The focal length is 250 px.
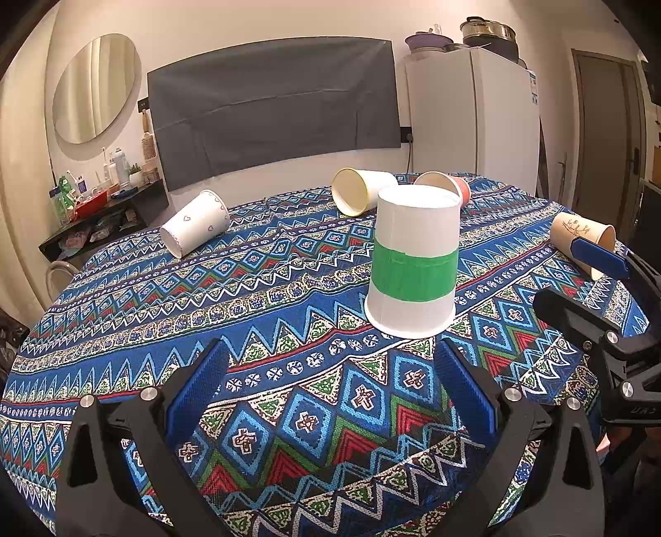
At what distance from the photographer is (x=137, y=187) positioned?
772 millimetres

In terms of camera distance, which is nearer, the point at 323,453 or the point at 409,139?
the point at 323,453

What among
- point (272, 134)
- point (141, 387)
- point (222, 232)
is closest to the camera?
point (141, 387)

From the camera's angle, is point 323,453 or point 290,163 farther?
point 290,163

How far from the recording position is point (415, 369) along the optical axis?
142 millimetres

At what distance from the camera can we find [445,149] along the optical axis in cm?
94.6

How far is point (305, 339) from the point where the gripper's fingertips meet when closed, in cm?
4.9

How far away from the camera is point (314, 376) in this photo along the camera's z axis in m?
0.146

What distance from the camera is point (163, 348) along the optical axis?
170 mm

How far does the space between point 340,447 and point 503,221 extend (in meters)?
0.369

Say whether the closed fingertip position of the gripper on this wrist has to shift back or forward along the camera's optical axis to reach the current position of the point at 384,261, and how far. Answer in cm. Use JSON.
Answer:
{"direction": "forward", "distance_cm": 2.4}

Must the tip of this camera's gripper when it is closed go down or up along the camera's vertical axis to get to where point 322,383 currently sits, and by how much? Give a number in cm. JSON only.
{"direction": "down", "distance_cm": 3.3}

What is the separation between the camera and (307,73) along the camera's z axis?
34.25 inches

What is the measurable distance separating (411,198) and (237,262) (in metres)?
0.213

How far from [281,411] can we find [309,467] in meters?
0.038

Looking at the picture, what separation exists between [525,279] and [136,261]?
1.735 feet

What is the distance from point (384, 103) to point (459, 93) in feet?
1.326

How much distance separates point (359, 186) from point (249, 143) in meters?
0.841

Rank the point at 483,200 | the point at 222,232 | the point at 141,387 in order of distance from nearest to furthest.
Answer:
the point at 141,387, the point at 222,232, the point at 483,200

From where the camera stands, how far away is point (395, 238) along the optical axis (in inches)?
5.62

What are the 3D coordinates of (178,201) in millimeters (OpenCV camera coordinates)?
(-688, -308, 985)

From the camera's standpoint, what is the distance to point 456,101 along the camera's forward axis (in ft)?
2.489

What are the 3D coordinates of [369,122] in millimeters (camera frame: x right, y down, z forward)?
(189, -695, 1057)

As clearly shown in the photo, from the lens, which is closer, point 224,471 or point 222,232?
point 224,471

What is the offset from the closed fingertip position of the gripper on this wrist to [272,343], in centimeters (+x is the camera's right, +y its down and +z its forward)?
(-4.0, 1.8, 4.2)

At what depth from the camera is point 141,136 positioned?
78.0cm

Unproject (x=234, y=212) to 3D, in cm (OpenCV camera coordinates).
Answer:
(-18.3, -10.8, 46.0)
